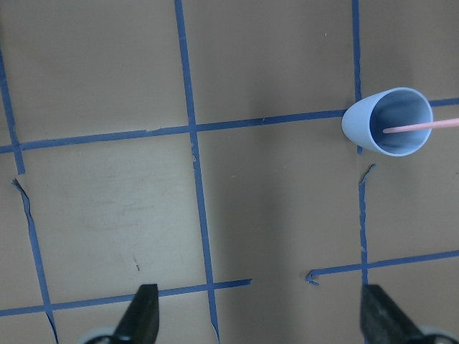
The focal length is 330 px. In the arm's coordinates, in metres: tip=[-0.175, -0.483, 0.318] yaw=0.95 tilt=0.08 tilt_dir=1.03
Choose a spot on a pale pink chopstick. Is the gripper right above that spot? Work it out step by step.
Pale pink chopstick: at (440, 123)
Where the gripper would land: (223, 190)
Error right in the image ≈ 0.236 m
Error up in the image ≈ 0.084 m
Image right, in the arm's axes = (cos(yaw), sin(yaw)) = (cos(0.95), sin(0.95)) = (0.582, 0.813)
Image up, in the arm's axes = (-sin(yaw), cos(yaw)) = (-0.813, 0.582)
Move = error right × image right + error up × image up = 0.236 × (0.582, 0.813) + 0.084 × (-0.813, 0.582) = (0.069, 0.241) m
New position = tip + move = (-0.175, -0.483) + (0.069, 0.241) = (-0.106, -0.242) m
Distance to move = √(0.069² + 0.241²) = 0.251 m
Lined up (within 0.02 m)? 0.251 ≥ 0.02, so no
